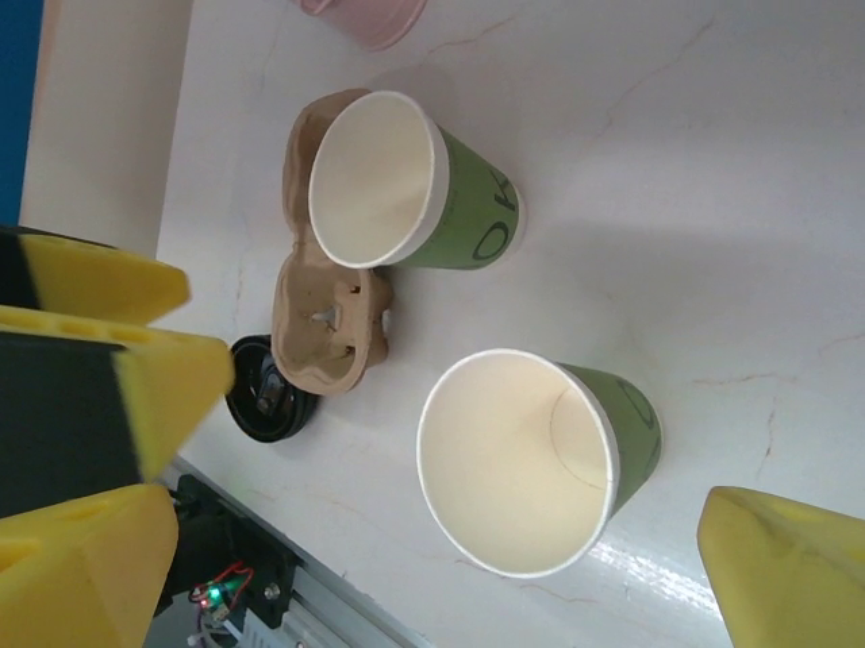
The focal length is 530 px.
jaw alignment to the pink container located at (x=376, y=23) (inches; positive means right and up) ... -1.8, 3.8
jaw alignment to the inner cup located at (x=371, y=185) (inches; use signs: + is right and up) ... -1.5, 0.2
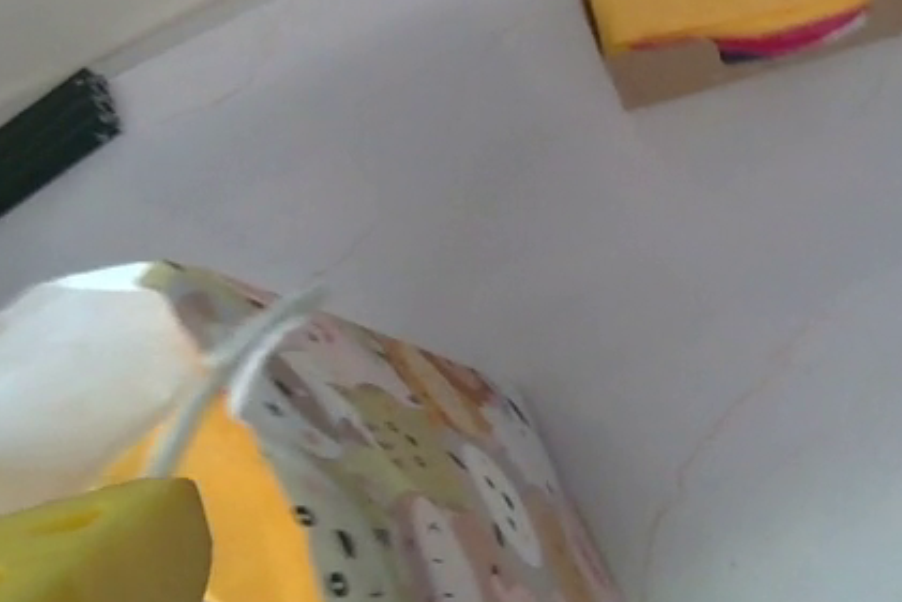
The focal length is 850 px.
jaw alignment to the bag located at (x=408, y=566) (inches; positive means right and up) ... -1.8, -4.1
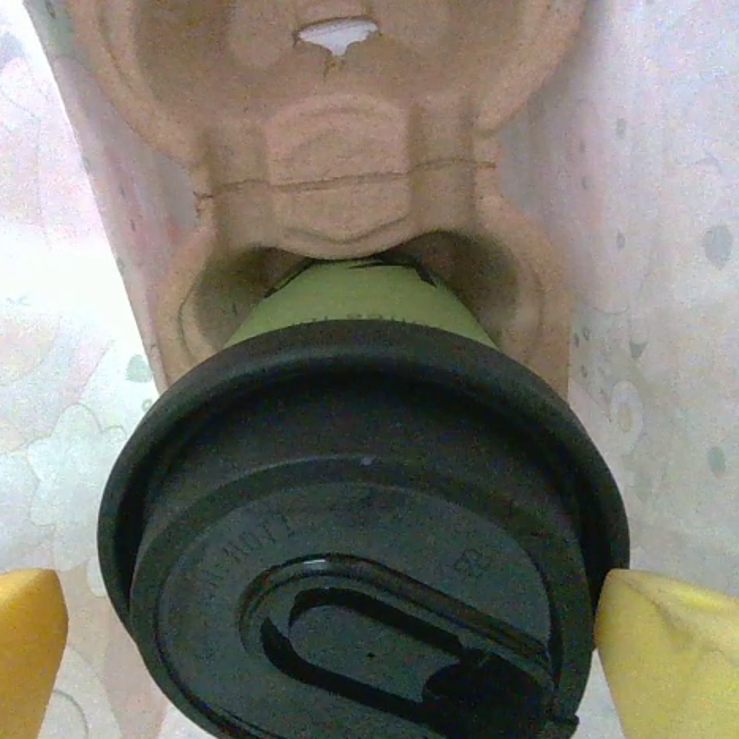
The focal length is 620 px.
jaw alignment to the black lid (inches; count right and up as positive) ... 0.2, 0.6
